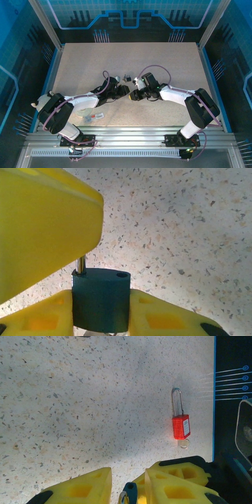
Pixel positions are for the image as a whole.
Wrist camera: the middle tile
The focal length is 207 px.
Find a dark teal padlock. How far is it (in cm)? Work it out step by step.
Pixel: (101, 305)
Edge pixels: (99, 331), (101, 267)
Span in pixels = √((101 - 99)² + (331 - 267)²) = 64 px
True span ≈ 2.6 cm
Distance = focal length × true span / span in pixels = 207 × 2.6 / 64 = 8.4 cm
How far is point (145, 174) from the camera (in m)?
0.16
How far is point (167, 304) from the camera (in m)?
0.08
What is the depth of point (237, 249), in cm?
11.9
